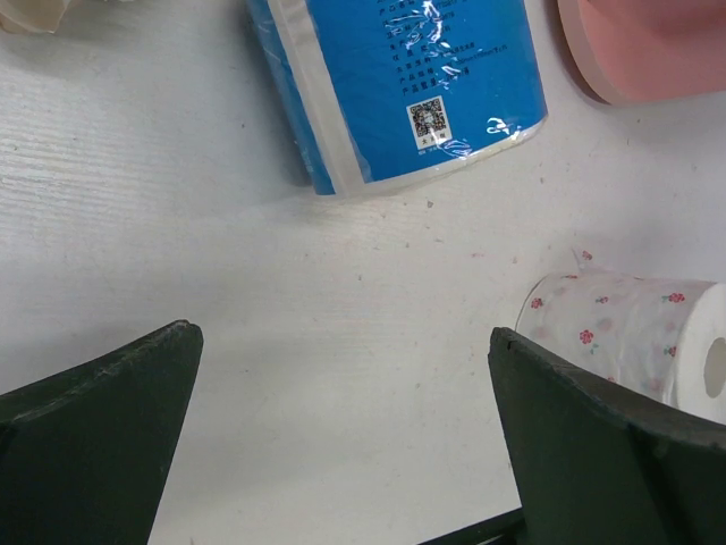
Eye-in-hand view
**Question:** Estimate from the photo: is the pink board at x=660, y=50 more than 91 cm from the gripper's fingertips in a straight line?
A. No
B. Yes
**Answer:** A.

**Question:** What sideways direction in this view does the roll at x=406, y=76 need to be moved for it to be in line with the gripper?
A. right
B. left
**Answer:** B.

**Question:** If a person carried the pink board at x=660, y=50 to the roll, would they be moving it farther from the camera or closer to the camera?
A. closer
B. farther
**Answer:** A.

